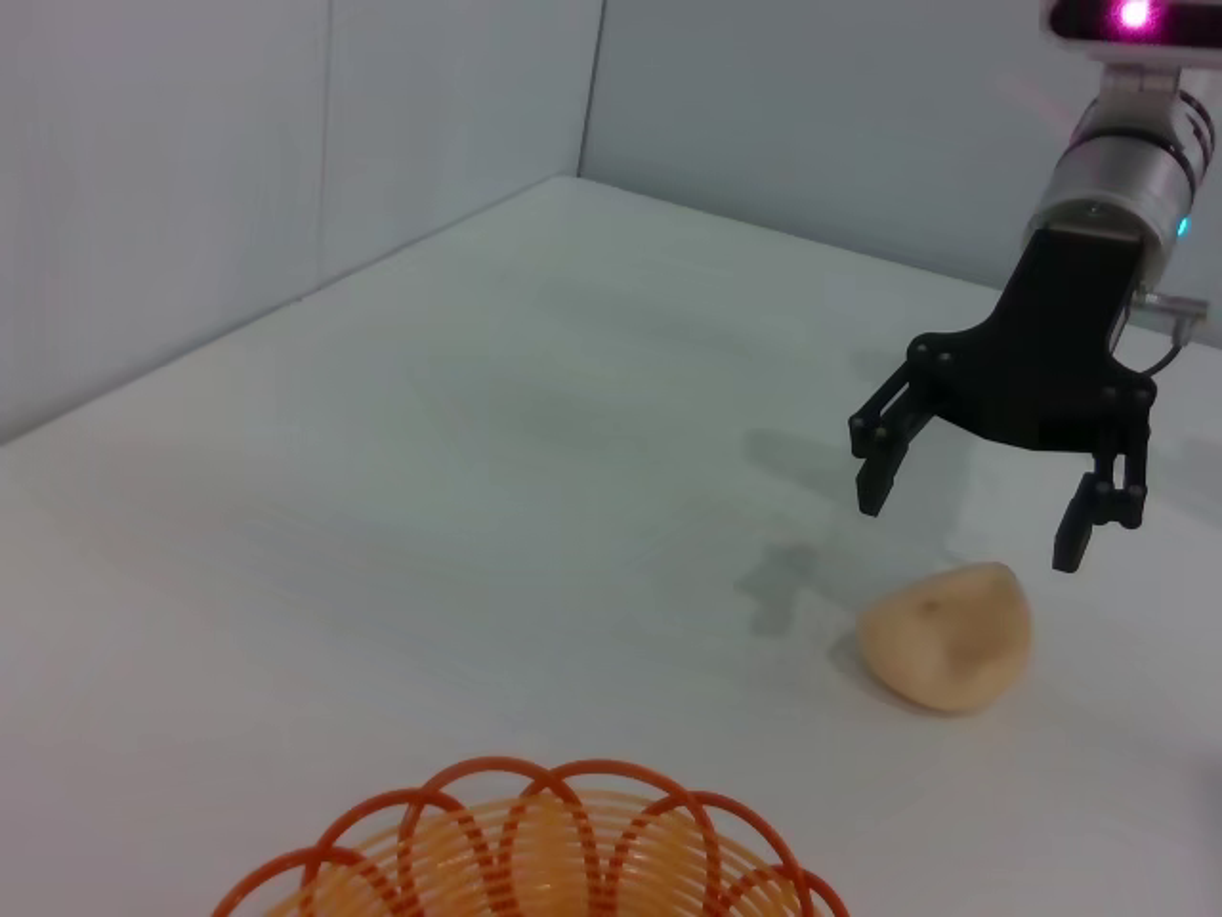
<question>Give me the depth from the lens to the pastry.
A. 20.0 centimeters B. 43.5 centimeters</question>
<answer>B</answer>
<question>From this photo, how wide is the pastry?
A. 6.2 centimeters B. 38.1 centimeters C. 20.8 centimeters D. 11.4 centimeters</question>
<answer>A</answer>
